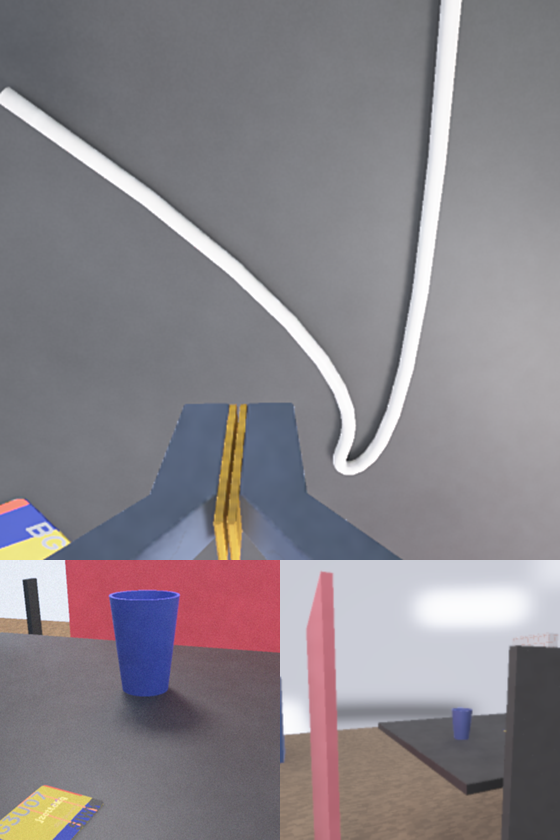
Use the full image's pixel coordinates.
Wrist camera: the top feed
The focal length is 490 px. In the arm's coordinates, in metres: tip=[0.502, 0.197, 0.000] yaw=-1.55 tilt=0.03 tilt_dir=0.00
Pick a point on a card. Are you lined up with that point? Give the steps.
Card: at (2, 537)
Spot straight below the gripper: (259, 257)
Gap right in the picture: about -0.127 m
Gap up in the picture: about -0.145 m
Picture right, in the arm's axes = (cos(yaw), sin(yaw)) = (cos(-1.55), sin(-1.55)) = (0.021, -1.000)
Picture up, in the arm's axes = (-sin(yaw), cos(yaw)) = (1.000, 0.021)
Move = gap right * picture right + gap up * picture up = -0.127 * (0.021, -1.000) + (-0.145) * (1.000, 0.021) = (-0.148, 0.124) m
Target = tip + move = (0.502, 0.197) + (-0.148, 0.124) = (0.354, 0.321) m
Length of the move = sqrt((-0.148)^2 + 0.124^2) = 0.193 m
Lined up (within 0.02 m)? 0.193 >= 0.02, so no
